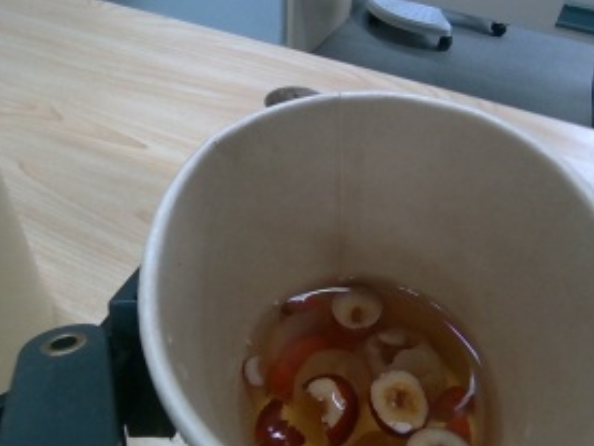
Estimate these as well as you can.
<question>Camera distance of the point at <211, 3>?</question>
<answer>1601mm</answer>
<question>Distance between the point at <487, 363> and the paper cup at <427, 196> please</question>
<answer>42mm</answer>
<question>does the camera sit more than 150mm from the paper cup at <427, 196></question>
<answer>no</answer>
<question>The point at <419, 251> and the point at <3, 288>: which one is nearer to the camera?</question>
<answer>the point at <419, 251></answer>
